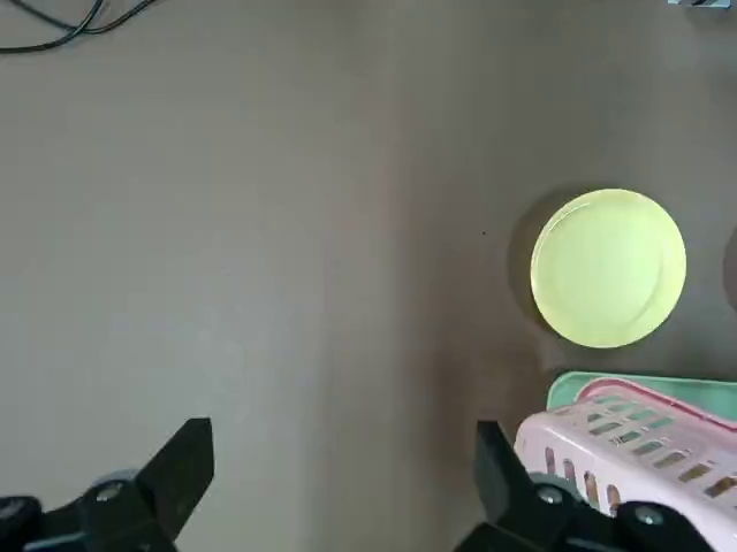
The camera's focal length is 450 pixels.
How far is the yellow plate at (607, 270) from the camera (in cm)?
53.1
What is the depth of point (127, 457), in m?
0.536
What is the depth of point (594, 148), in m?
0.516
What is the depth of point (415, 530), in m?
0.558
